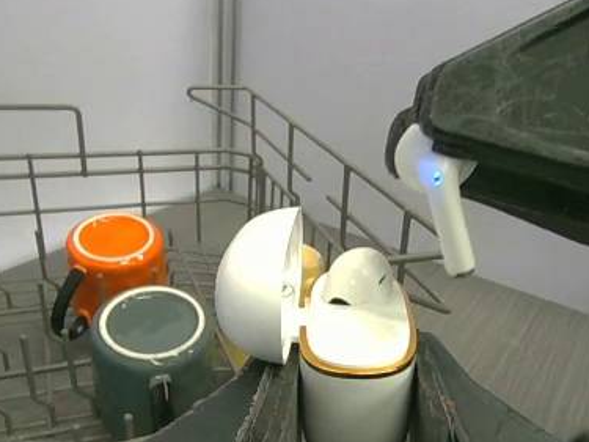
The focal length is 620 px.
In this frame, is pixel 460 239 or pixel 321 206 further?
pixel 321 206

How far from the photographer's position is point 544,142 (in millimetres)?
102

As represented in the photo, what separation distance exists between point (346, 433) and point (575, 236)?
0.238ft

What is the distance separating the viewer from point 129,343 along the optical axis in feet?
1.377

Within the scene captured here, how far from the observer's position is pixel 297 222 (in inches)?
5.23

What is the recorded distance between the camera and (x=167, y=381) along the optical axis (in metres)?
0.409

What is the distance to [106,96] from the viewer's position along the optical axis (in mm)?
862

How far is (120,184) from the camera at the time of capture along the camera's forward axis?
924 mm

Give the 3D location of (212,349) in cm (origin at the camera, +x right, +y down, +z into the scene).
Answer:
(-5.7, 9.2, 44.4)

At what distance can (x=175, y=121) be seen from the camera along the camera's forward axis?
3.199ft

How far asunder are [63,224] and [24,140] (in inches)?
4.56

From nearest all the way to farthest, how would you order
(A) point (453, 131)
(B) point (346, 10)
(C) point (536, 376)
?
(A) point (453, 131) < (C) point (536, 376) < (B) point (346, 10)

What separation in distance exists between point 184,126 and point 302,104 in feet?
0.616

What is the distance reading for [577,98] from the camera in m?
0.105

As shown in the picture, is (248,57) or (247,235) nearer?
(247,235)

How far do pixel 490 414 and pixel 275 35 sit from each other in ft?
2.998

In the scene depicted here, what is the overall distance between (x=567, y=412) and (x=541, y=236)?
0.291 meters

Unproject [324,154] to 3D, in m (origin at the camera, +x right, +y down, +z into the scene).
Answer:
(0.047, -0.099, 0.950)

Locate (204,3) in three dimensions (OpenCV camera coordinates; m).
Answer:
(-0.128, -0.316, 0.950)

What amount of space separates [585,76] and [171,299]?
0.387 metres

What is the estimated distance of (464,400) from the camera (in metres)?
0.093

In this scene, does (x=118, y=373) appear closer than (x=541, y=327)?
Yes

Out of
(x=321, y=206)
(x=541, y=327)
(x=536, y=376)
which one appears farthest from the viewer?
(x=321, y=206)
